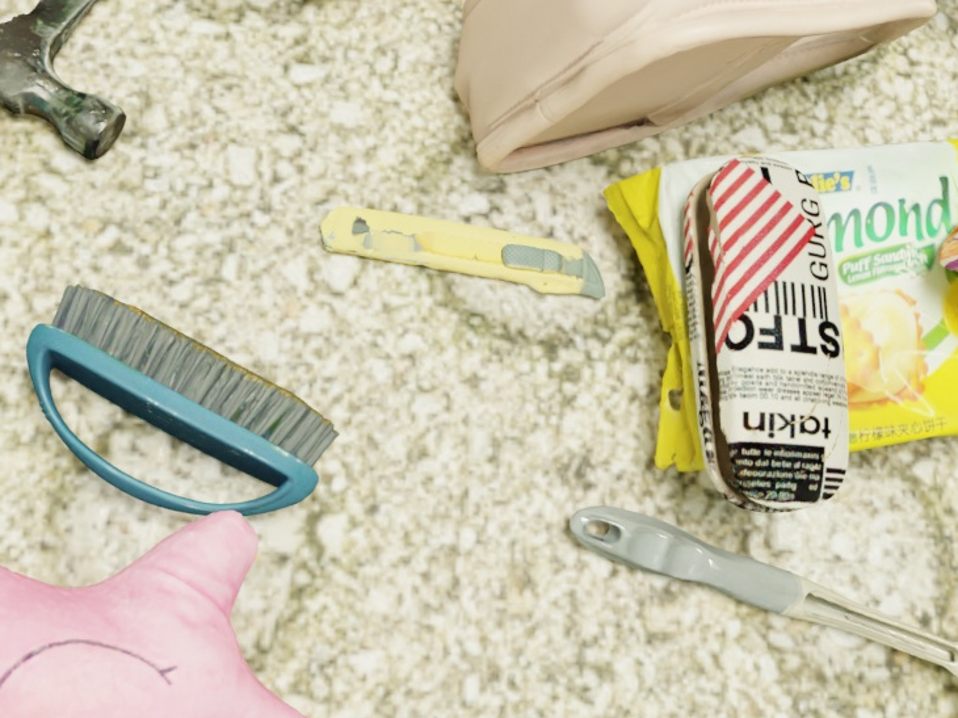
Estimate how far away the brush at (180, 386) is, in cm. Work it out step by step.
Edges: (28, 338), (312, 492)
Physical size across the line of sight ≈ 14.4 cm
Apparent size = √((312 − 28)² + (492 − 338)²) = 323 px
Focal length ≈ 1200 px
Distance = focal length × physical size / apparent size = 1200 × 14.4 / 323 = 53.5 cm
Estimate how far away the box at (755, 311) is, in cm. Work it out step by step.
Edges: (746, 158), (782, 511)
Physical size across the line of sight ≈ 16.0 cm
Apparent size = √((782 − 746)² + (511 − 158)²) = 355 px
Distance = focal length × physical size / apparent size = 1200 × 16.0 / 355 = 54.1 cm
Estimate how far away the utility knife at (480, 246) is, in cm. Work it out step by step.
Edges: (320, 223), (601, 276)
Physical size across the line of sight ≈ 14.6 cm
Apparent size = √((601 − 320)² + (276 − 223)²) = 286 px
Distance = focal length × physical size / apparent size = 1200 × 14.6 / 286 = 61.3 cm
